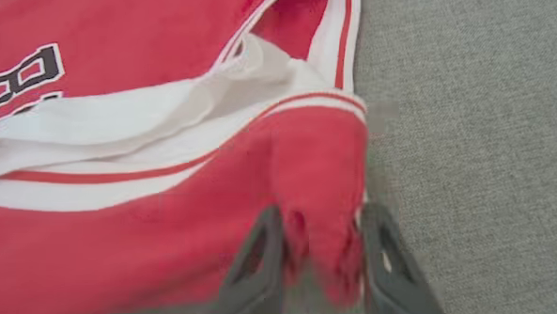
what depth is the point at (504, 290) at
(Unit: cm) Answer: 13.3 cm from the camera.
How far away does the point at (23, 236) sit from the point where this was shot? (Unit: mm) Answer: Estimated at 170 mm.
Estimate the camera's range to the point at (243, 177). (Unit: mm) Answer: Roughly 132 mm from the viewpoint.
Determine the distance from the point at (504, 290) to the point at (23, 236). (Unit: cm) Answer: About 16.2 cm apart.
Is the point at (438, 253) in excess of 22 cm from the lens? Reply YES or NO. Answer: NO
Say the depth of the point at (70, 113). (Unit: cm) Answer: 18.4 cm from the camera.
